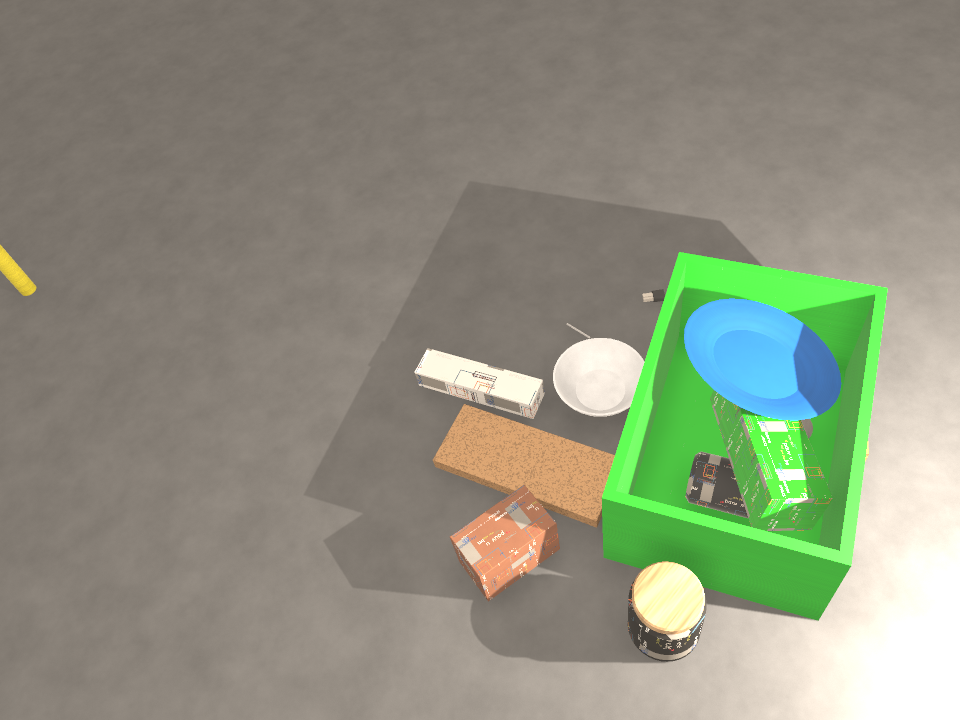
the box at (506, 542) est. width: 121mm
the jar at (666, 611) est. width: 83mm
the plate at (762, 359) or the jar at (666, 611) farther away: the plate
